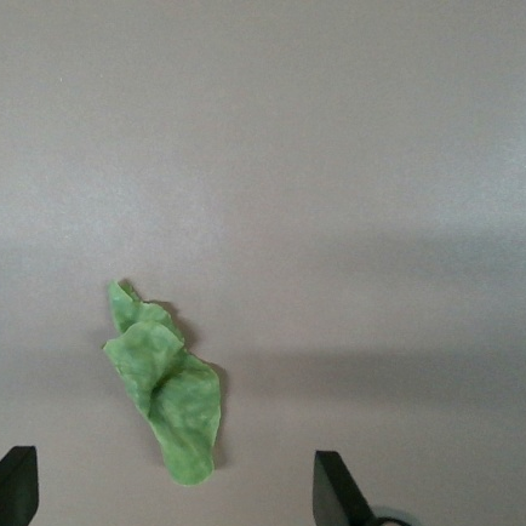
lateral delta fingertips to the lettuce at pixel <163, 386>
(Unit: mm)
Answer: Left: 19 mm.
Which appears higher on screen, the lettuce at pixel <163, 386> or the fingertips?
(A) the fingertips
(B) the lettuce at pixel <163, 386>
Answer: B
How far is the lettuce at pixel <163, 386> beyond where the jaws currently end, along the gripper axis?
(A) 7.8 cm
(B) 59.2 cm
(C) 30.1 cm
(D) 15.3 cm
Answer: D
